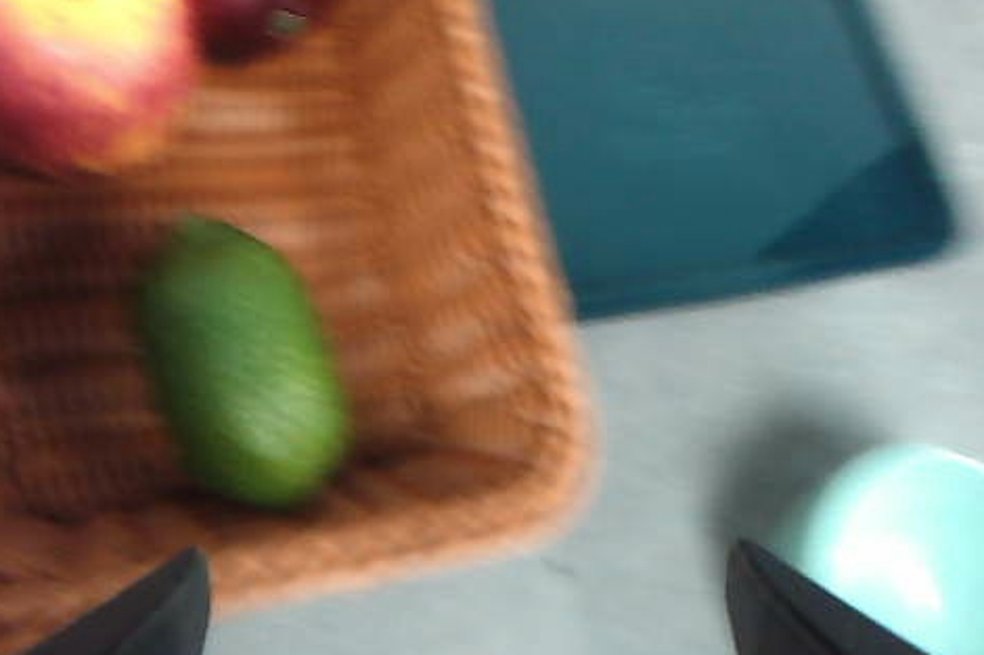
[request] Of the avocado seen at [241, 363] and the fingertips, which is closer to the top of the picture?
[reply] The avocado seen at [241, 363] is closer to the top edge than the fingertips.
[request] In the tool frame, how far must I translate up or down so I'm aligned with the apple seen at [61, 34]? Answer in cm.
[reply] For the arm to point straight at the apple seen at [61, 34], its up/down shift in the gripper's own frame is 6.0 cm up.
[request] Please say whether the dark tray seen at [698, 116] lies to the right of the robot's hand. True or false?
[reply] True.
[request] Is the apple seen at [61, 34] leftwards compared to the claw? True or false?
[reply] True.
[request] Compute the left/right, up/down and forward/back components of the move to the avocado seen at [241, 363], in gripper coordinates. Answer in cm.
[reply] It's 6.3 cm to the left, 2.3 cm down and 13.2 cm forward.
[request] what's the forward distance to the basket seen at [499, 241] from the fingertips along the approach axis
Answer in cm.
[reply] About 18.6 cm, forward only.
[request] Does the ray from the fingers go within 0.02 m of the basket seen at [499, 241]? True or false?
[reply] True.
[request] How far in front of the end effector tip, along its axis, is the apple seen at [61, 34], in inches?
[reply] Approx. 6.1 in.
